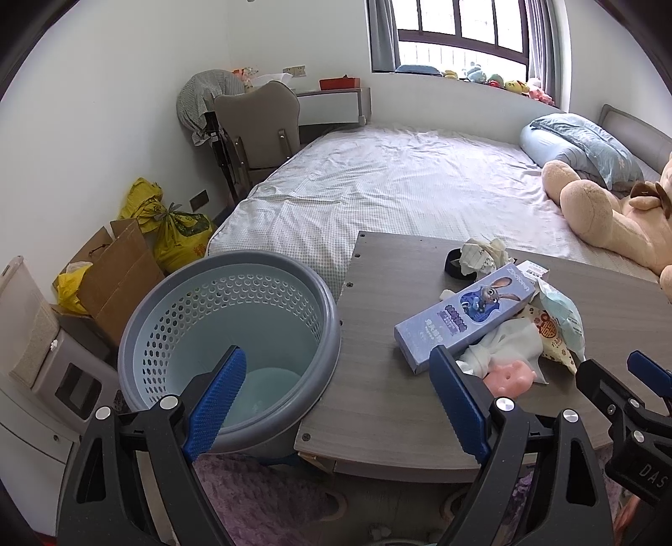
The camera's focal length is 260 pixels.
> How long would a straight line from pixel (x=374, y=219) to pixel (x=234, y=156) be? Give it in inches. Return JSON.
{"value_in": 44.2}
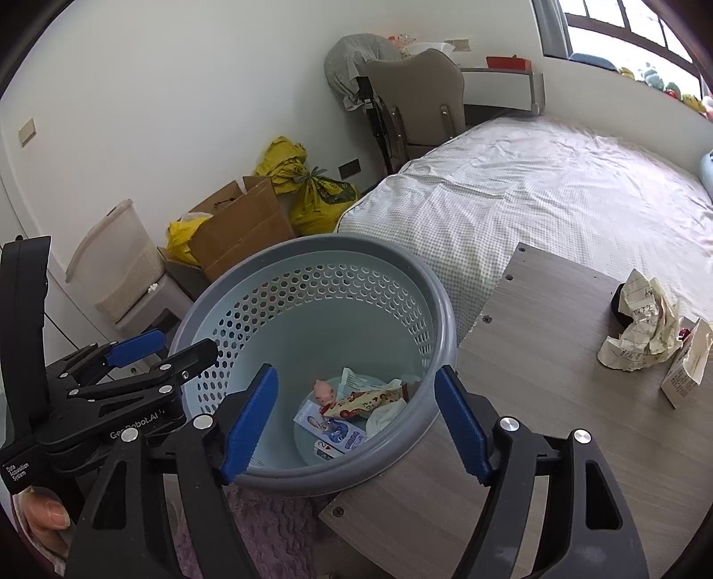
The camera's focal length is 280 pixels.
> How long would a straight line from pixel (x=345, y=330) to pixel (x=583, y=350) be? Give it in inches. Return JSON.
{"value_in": 11.9}
